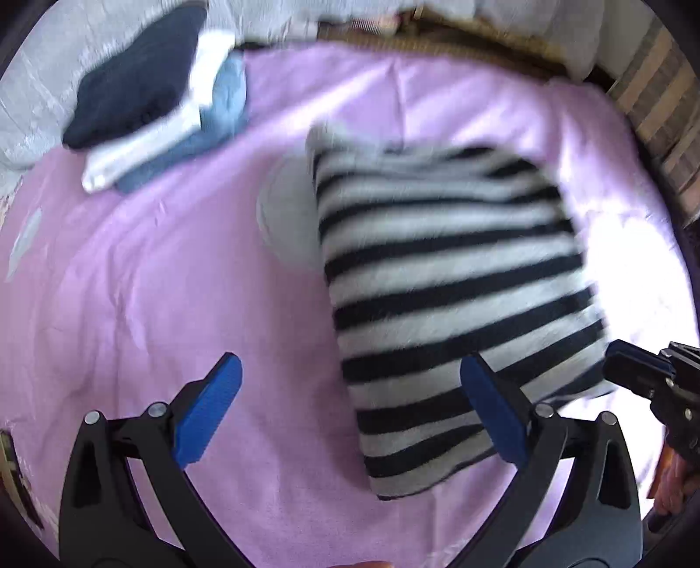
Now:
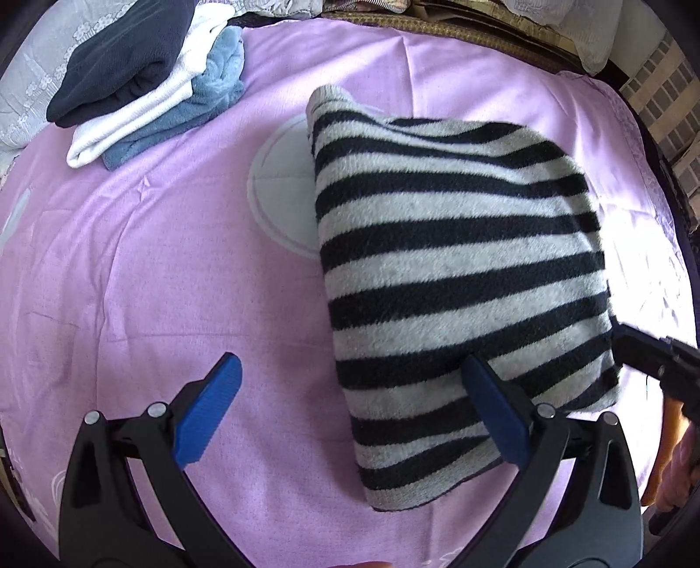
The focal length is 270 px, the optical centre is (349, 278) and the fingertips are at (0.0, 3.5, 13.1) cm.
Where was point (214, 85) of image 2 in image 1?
[220, 116]
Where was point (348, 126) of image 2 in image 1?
[342, 163]
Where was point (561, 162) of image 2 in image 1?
[537, 177]
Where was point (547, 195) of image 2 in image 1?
[524, 209]
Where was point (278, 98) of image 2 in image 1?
[280, 128]
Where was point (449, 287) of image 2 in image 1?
[433, 295]
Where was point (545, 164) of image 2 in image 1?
[522, 179]
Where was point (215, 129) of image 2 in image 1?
[224, 157]
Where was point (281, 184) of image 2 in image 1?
[288, 208]
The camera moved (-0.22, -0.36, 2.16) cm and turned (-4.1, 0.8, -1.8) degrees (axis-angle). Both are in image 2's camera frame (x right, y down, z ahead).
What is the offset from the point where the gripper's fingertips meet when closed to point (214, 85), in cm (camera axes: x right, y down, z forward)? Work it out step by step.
Match in image 1: (220, 116)
Lens distortion: too large to triangulate
Depth by eye: about 17.9 cm
Right of the camera: about -12.6 cm
Down from the camera: about -18.0 cm
From the fingertips = (right, down, depth) - fingertips = (-12.6, -18.0, 17.9) - (0.0, 3.5, 13.1) = (-12.6, -21.5, 4.8) cm
If I closed now, would that point be between the fingertips? no
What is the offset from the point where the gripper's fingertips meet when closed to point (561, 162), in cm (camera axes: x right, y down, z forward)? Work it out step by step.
Match in image 1: (537, 177)
Lens distortion: too large to triangulate
Depth by eye: about 13.8 cm
Right of the camera: about 15.7 cm
Down from the camera: about -8.5 cm
From the fingertips = (right, down, depth) - fingertips = (15.7, -8.5, 13.8) - (0.0, 3.5, 13.1) = (15.7, -12.0, 0.7) cm
If I closed now, would that point be between the fingertips? no
